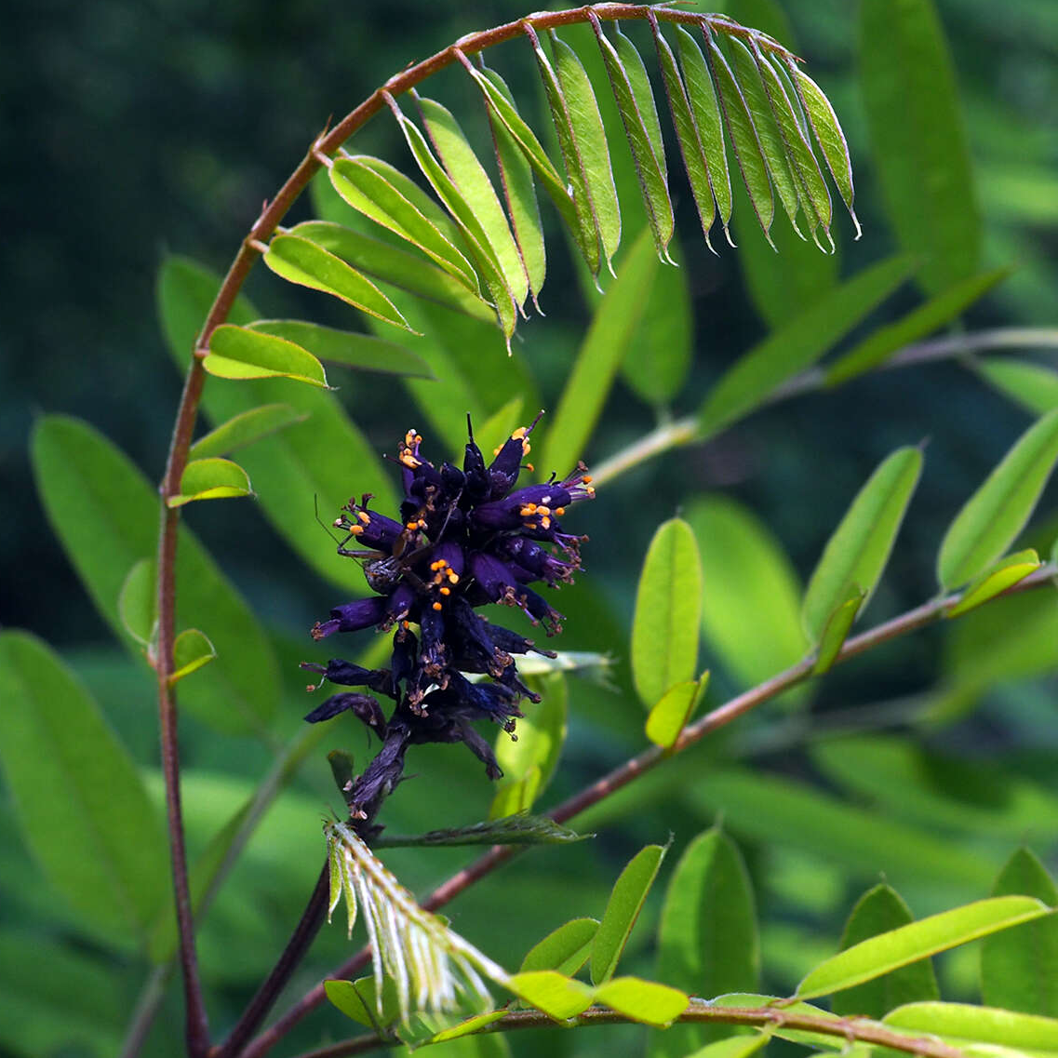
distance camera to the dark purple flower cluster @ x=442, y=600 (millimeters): 113
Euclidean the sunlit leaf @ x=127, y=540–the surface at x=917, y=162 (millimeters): 81
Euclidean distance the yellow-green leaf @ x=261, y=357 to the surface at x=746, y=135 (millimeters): 33
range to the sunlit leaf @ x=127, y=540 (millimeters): 162
